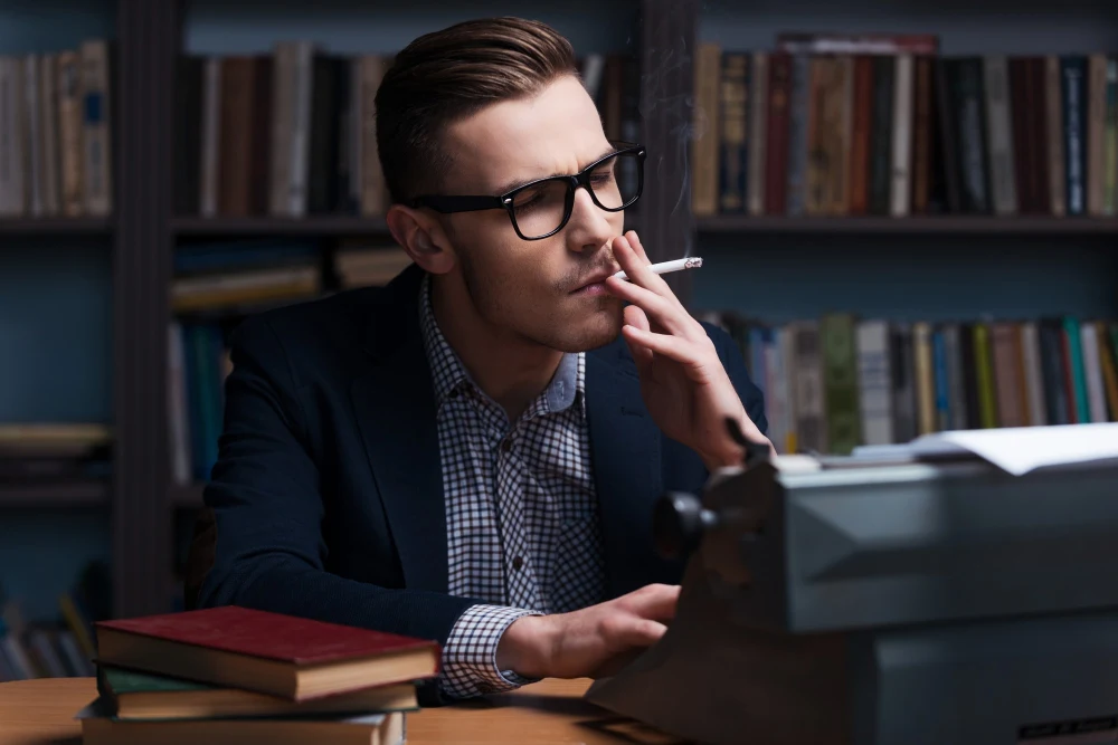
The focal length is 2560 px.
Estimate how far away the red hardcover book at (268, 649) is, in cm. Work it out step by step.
Opposite edges: (102, 623), (424, 679)
Physical size ≈ 21.3 cm
Apparent size = √((424 − 102)² + (679 − 623)²) = 327 px
Distance from the camera = focal length × physical size / apparent size = 2560 × 21.3 / 327 = 166.8 cm
